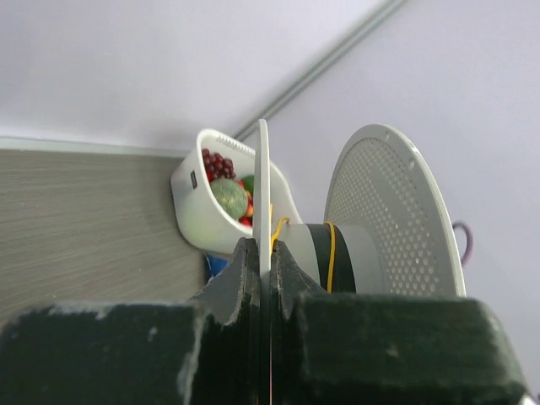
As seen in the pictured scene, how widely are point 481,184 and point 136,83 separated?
778 millimetres

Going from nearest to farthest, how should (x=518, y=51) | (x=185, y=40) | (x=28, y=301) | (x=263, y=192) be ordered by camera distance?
1. (x=263, y=192)
2. (x=28, y=301)
3. (x=185, y=40)
4. (x=518, y=51)

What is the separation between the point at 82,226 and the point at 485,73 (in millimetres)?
895

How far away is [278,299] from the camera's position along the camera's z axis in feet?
0.261

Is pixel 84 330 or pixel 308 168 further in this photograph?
pixel 308 168

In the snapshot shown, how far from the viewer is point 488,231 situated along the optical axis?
2.503ft

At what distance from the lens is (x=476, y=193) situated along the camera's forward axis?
0.767 m

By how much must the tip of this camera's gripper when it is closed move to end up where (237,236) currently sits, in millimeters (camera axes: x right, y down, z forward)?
(-70, 53, 578)

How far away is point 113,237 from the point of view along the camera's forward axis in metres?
0.612

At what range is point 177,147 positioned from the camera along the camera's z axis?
3.041 feet

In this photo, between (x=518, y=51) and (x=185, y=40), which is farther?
(x=518, y=51)

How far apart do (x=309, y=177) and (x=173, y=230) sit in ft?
1.374

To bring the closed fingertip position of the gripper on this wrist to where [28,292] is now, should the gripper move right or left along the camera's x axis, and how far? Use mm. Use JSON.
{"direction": "left", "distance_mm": 336}

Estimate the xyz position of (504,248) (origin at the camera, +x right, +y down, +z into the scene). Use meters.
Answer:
(0.535, 0.101, 0.751)

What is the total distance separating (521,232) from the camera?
0.733m

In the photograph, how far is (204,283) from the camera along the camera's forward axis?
28.55 inches

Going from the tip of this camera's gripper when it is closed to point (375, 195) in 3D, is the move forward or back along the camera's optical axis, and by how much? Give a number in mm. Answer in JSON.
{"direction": "forward", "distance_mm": 18}

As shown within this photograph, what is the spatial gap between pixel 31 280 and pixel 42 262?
0.031 meters

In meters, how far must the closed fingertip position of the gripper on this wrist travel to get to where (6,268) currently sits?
0.480

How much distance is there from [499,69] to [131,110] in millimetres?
807

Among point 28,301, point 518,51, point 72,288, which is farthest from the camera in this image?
point 518,51

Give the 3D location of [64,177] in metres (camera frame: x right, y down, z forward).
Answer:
(-0.377, -0.049, 0.600)

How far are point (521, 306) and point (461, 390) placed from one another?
930mm

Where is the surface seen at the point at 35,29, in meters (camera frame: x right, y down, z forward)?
(-0.318, -0.235, 0.442)

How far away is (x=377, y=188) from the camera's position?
0.165 m

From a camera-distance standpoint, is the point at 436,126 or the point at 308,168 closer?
the point at 436,126

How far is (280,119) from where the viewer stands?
3.237 feet
